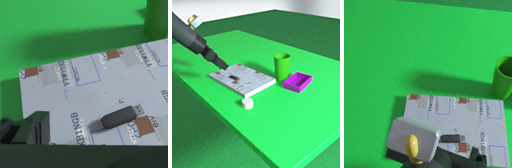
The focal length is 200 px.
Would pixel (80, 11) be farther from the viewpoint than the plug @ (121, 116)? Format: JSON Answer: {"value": true}
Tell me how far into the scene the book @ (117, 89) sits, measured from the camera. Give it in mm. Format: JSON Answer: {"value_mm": 266}
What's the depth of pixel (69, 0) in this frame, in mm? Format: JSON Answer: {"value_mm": 414}
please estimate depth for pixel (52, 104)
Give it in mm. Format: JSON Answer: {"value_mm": 258}
